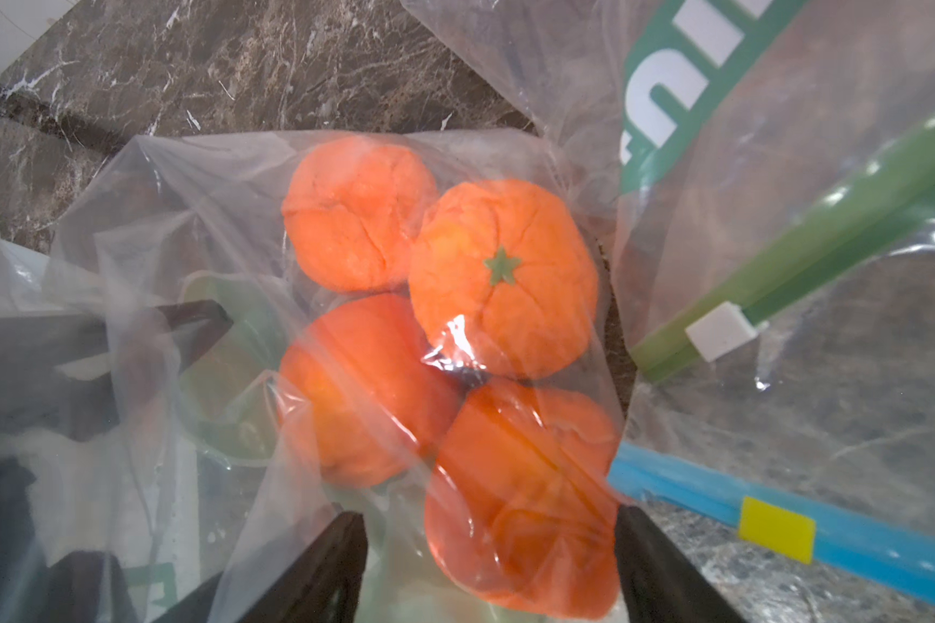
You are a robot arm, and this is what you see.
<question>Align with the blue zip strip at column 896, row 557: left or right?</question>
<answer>Right for the blue zip strip at column 896, row 557.</answer>
